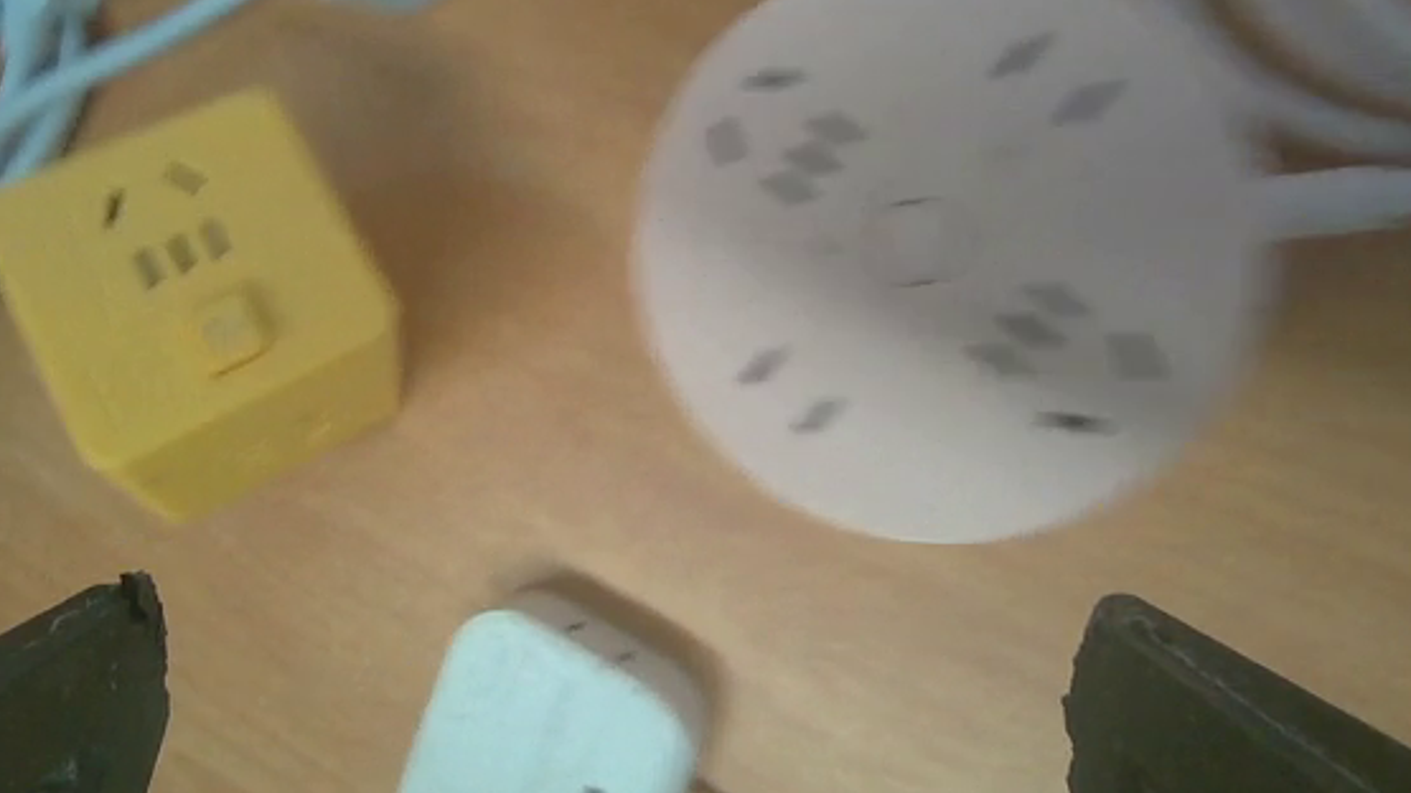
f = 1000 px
Taking horizontal pixel position as a number rising toward the right, does the yellow cube located at (184,301) score higher than the round pink socket?
no
To keep the round pink socket in the shot while discarding one half, left or right, which half goes?
left
